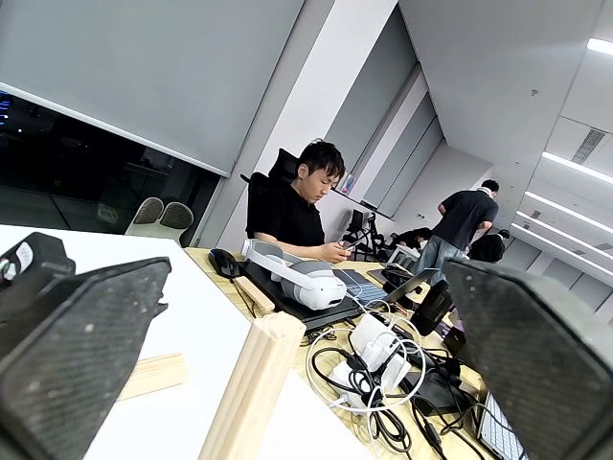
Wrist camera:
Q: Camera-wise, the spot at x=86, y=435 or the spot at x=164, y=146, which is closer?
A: spot at x=86, y=435
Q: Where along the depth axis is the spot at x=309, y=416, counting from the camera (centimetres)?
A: 42.8
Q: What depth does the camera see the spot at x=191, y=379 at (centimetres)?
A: 38.2
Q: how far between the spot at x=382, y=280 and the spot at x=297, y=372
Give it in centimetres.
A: 104.7
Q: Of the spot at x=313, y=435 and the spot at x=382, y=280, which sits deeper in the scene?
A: spot at x=382, y=280
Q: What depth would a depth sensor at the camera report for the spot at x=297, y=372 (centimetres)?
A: 51.4
